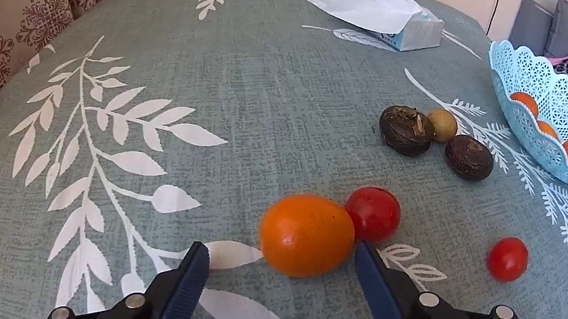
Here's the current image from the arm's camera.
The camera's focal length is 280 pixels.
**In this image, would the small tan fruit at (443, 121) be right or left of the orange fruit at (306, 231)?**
right

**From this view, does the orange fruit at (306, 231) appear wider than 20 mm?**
Yes.

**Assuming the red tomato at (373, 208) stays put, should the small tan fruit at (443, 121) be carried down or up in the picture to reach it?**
down

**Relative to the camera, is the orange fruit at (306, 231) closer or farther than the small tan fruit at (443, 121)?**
closer

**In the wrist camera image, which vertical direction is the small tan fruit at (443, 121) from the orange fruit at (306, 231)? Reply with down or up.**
up

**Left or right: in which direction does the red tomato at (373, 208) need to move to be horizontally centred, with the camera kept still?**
left

